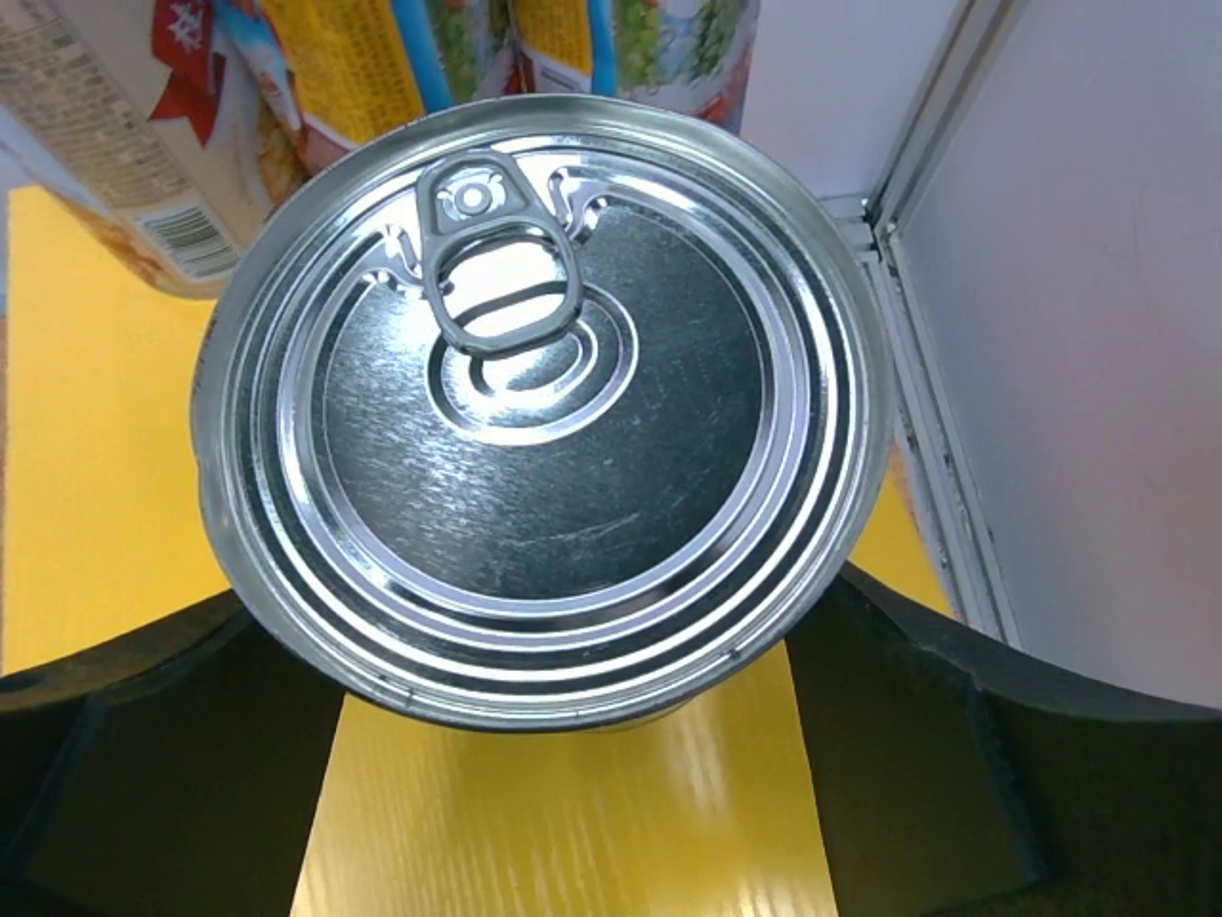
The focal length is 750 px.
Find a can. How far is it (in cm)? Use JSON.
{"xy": [541, 405], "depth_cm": 8.9}
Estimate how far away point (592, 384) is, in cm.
8.9
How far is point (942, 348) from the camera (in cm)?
61.9
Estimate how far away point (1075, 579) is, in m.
0.48
